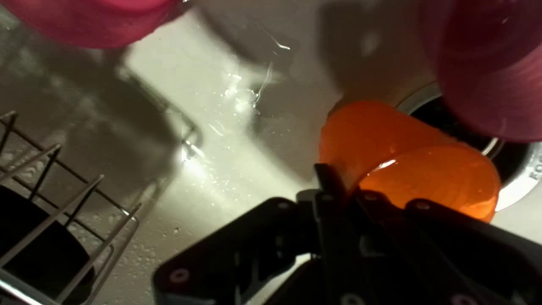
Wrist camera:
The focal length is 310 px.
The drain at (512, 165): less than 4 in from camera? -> no
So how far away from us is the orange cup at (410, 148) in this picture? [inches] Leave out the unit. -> 5.3
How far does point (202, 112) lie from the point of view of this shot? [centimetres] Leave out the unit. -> 22.4
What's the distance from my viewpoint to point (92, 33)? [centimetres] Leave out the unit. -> 16.9
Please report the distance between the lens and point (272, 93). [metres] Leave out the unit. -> 0.211
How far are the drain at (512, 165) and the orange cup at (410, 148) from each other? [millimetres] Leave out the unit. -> 124
